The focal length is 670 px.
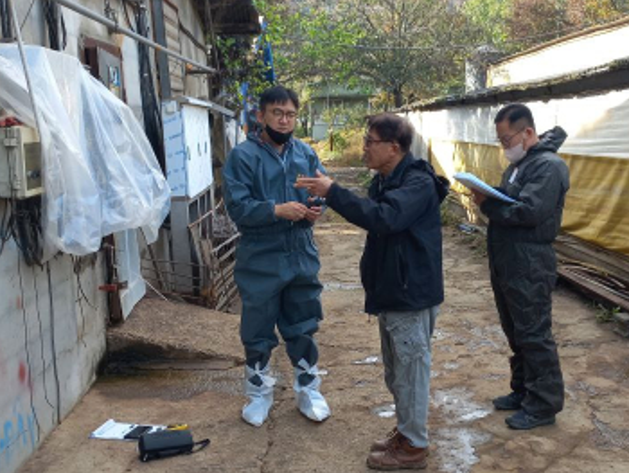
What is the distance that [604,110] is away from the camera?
675cm

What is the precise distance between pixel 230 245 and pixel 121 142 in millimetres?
4181

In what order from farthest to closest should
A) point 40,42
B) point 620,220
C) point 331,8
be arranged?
point 331,8 > point 620,220 > point 40,42

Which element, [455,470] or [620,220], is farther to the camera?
[620,220]

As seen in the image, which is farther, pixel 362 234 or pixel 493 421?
pixel 362 234

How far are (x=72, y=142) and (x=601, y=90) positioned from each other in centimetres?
551

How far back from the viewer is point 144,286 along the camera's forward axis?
19.5 feet

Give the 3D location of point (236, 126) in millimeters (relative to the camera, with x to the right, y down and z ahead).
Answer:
(-1438, -2040, 12767)

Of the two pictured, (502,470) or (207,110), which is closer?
(502,470)

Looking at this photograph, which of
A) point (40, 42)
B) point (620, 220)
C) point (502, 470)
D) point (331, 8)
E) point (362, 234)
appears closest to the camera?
point (502, 470)

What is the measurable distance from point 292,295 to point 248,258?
36cm

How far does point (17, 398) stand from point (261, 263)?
55.8 inches

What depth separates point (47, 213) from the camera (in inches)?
132

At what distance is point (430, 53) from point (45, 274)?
2319 centimetres

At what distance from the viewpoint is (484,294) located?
7253 millimetres

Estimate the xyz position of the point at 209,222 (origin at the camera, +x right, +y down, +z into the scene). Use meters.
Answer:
(-1.14, -0.15, 7.49)

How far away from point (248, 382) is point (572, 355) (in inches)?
104

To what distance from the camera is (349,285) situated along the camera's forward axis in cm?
802

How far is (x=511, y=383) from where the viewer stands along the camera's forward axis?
4235 millimetres

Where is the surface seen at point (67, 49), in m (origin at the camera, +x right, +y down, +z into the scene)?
(-1.60, -1.21, 4.54)

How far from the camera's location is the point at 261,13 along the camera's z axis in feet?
45.4

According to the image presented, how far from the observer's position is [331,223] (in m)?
13.5

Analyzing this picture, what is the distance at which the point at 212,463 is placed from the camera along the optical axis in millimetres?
3616
